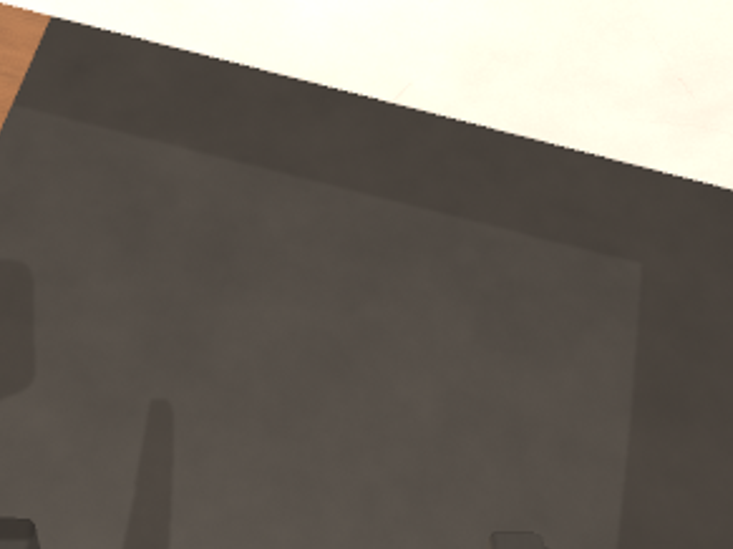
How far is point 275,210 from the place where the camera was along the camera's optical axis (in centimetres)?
65.8

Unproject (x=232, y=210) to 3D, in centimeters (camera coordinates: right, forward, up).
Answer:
(-9.0, 65.0, 4.3)

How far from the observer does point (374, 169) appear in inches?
27.39

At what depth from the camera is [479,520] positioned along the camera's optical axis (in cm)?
58.3

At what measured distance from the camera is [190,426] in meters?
0.567

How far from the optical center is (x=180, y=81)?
0.694 meters

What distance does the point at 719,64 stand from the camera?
1.004ft

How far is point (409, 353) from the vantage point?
0.628 metres

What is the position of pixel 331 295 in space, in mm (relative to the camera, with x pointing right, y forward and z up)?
(-23, 635, -14)

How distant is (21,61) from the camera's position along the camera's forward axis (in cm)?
134.8

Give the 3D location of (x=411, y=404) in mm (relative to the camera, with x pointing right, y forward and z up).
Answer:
(27, 610, -80)

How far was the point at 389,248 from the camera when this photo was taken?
2.181ft
